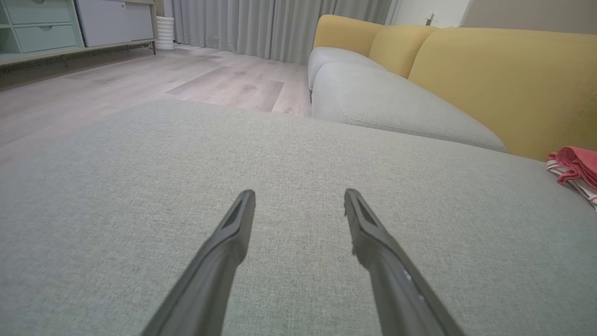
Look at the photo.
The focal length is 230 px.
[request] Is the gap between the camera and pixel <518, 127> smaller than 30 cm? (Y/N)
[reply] N
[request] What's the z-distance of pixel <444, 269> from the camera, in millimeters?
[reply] 190 mm.
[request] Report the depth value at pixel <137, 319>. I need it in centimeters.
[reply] Pixel <137, 319> sits about 13.7 cm away.
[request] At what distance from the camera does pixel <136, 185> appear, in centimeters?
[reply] 21.8 cm from the camera.
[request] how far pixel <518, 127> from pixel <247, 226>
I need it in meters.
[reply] That's roughly 0.940 m.
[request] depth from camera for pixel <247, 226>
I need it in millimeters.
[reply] I'd estimate 90 mm.
